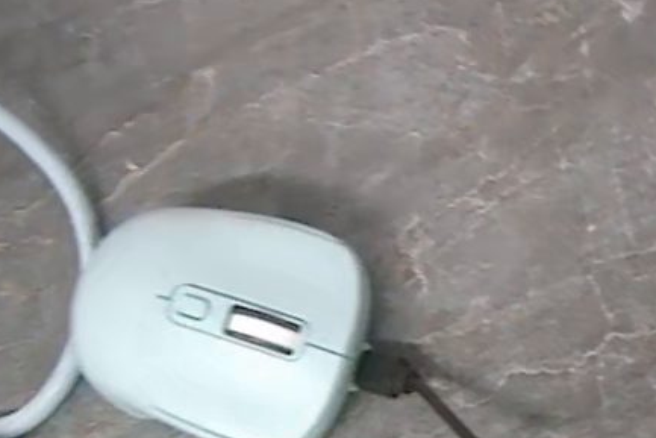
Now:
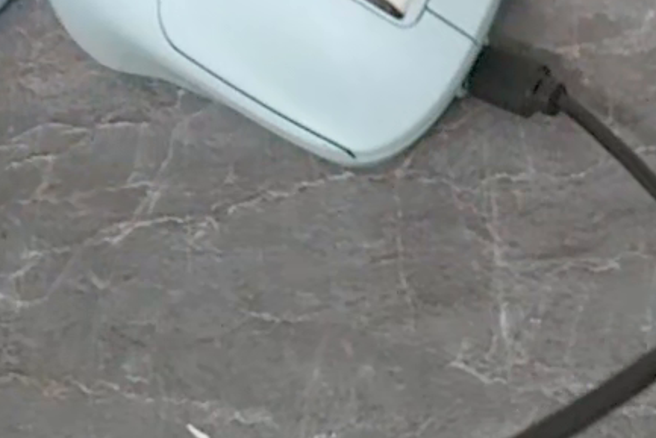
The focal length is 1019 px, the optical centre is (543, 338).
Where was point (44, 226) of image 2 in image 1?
out of view
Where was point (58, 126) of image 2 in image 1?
out of view
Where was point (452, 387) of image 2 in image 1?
out of view
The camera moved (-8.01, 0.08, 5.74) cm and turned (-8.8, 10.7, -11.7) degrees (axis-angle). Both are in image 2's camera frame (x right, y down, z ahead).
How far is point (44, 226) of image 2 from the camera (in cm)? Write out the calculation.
Same point in image 1: out of view, so can't triangulate
Depth by eye ≈ 21.8 cm
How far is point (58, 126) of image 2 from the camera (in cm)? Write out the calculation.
Same point in image 1: out of view, so can't triangulate
Depth by eye ≈ 22.3 cm
